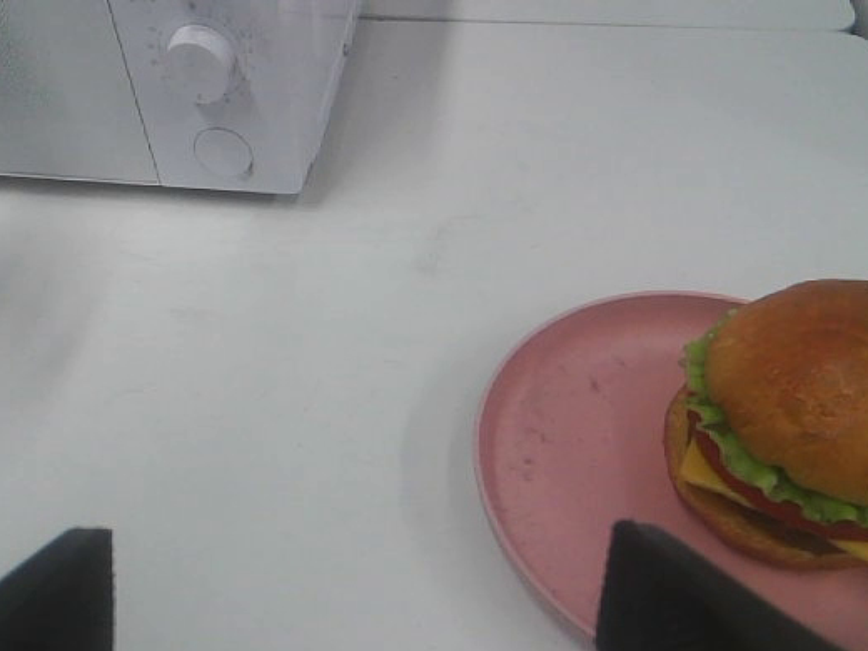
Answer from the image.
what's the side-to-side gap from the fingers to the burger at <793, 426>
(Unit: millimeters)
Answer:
right: 160 mm
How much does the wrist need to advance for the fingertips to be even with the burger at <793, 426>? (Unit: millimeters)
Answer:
around 170 mm
